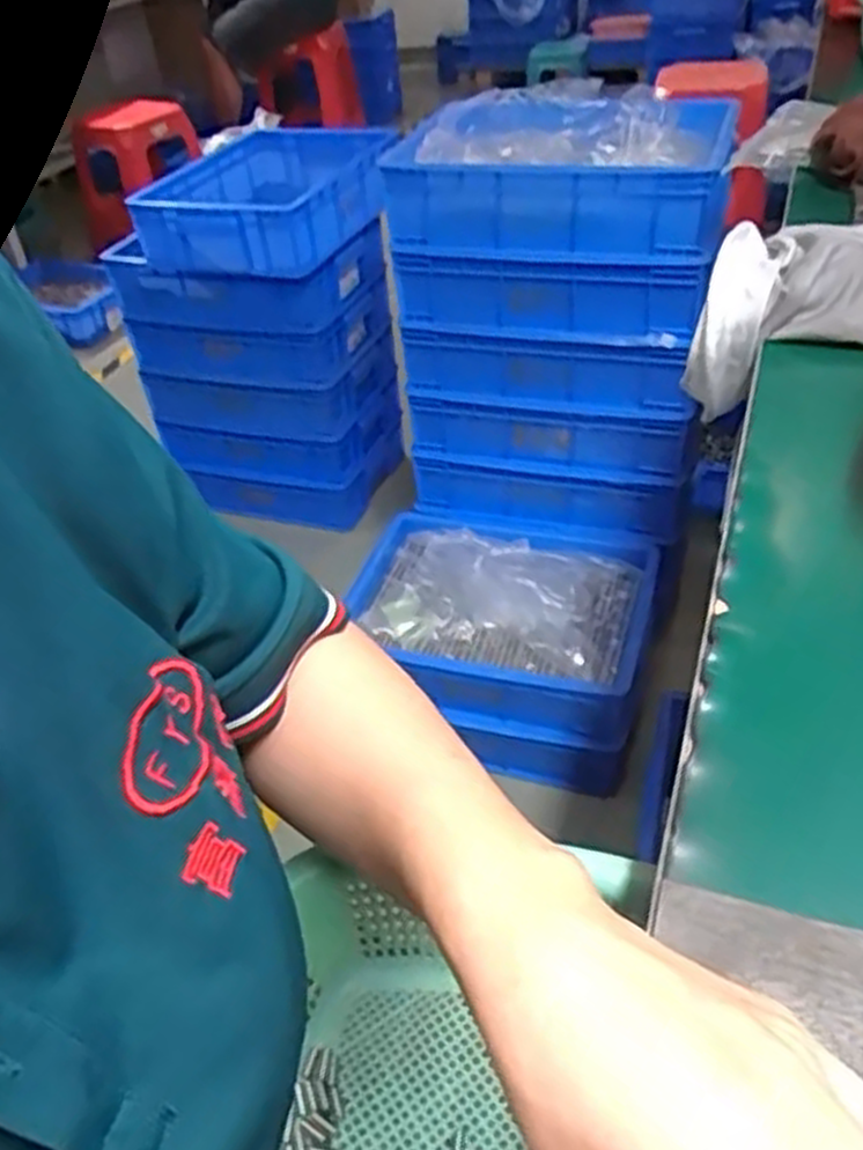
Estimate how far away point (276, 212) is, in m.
1.361
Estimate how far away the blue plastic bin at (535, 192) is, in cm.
111.0
